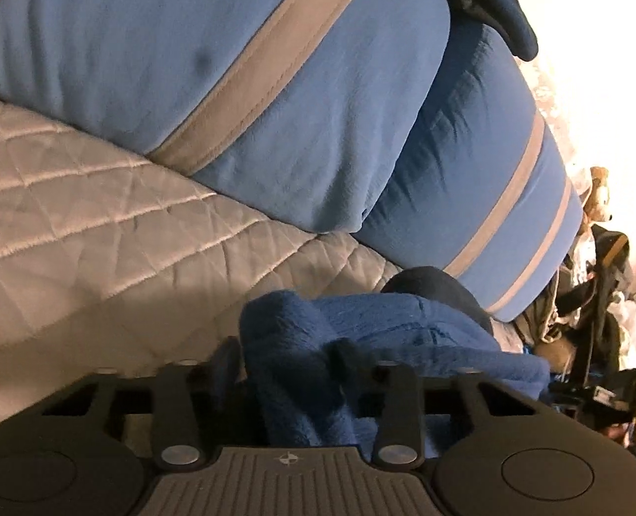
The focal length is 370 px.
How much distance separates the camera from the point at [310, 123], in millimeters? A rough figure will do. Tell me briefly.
It's roughly 263 mm from the lens.

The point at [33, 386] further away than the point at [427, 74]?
No

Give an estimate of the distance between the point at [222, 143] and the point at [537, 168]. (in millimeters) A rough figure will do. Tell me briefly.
Best guess: 417 mm.

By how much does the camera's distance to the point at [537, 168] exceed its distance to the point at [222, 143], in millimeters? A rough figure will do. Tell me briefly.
Just about 188 mm.

